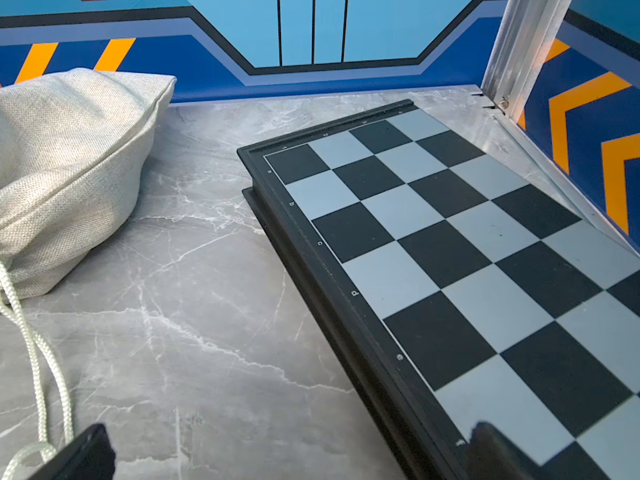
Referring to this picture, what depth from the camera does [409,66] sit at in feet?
1.467

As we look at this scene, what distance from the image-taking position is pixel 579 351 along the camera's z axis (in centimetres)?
16.8

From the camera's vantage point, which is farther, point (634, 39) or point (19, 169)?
point (634, 39)

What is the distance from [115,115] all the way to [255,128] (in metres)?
0.138

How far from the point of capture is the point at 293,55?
0.416 metres

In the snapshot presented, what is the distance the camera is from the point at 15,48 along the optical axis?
1.179 ft

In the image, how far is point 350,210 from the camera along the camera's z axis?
223 millimetres

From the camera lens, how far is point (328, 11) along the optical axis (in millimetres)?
392

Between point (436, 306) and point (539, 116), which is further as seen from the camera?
point (539, 116)

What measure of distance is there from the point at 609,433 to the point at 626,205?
268 mm

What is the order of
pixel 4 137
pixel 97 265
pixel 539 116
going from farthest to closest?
pixel 539 116, pixel 97 265, pixel 4 137

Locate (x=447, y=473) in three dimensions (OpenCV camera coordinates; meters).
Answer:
(0.045, 0.079, 0.135)

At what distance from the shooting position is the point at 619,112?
340mm

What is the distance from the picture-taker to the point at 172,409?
176 mm

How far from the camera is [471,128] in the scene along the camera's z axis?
361mm

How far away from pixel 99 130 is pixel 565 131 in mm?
437

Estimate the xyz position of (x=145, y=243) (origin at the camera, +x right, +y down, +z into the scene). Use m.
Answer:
(-0.126, 0.002, 0.248)

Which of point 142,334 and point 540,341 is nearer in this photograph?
point 540,341

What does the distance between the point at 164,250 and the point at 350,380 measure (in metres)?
0.150

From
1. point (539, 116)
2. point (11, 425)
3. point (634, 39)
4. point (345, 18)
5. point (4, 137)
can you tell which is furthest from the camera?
point (539, 116)

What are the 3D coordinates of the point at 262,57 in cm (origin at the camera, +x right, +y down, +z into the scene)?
(-6.8, -19.7, 41.1)

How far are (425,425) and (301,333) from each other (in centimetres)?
8.4

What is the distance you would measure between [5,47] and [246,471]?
467 mm
